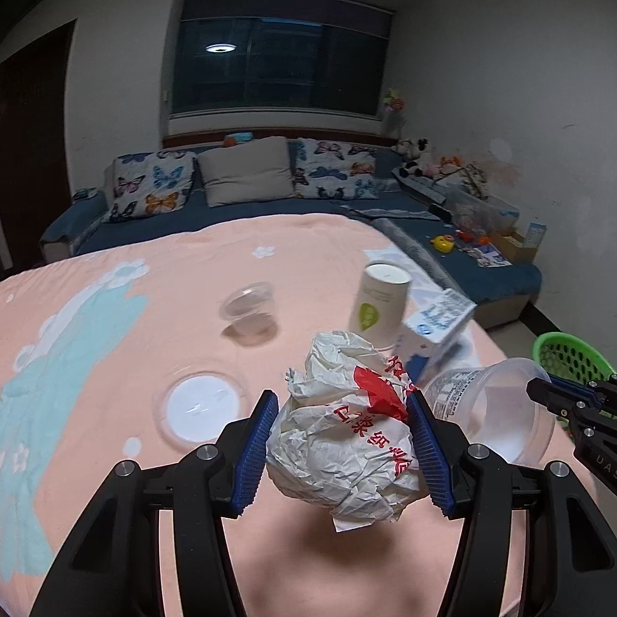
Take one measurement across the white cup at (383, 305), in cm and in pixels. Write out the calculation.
Real span ≈ 5.3 cm
Edges: (356, 299), (404, 311)
Apparent span = √((404 − 356)² + (311 − 299)²) = 49 px
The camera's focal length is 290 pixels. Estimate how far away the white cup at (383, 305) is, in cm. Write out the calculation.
Distance from the camera = focal length × real span / apparent span = 290 × 5.3 / 49 = 31.4 cm
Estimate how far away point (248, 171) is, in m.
1.669
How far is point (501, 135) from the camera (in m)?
1.414
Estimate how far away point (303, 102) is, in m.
2.239
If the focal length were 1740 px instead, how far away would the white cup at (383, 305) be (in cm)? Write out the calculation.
Distance from the camera = focal length × real span / apparent span = 1740 × 5.3 / 49 = 188.2 cm
